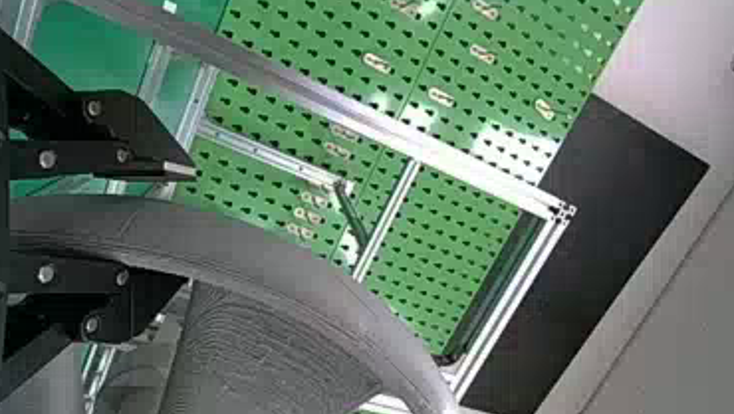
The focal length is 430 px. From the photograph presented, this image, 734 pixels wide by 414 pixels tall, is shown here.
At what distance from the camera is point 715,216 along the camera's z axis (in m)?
1.628

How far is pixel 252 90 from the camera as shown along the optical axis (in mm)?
1085

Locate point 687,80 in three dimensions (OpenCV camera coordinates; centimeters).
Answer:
(104.9, -41.6, 140.0)

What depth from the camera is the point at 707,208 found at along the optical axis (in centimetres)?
158.3

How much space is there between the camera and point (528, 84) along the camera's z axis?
121.5 centimetres

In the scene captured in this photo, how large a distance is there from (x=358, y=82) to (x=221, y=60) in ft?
2.867

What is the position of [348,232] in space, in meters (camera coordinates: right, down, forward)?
(-0.055, 0.075, 1.244)

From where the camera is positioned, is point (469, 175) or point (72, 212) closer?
point (72, 212)

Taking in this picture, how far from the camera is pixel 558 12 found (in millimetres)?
1169

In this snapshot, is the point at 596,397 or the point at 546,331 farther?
the point at 596,397

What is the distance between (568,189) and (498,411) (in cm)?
93.7

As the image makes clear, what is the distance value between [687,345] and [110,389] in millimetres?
1961

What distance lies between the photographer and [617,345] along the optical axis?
1721 millimetres

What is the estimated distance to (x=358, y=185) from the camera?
120.7 cm

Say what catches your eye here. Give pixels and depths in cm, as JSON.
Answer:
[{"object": "wheel", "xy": [274, 258], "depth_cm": 13.0}]

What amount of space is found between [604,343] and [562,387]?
0.245 meters

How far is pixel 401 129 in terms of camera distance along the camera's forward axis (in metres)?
0.324

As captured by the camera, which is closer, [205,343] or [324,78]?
[205,343]
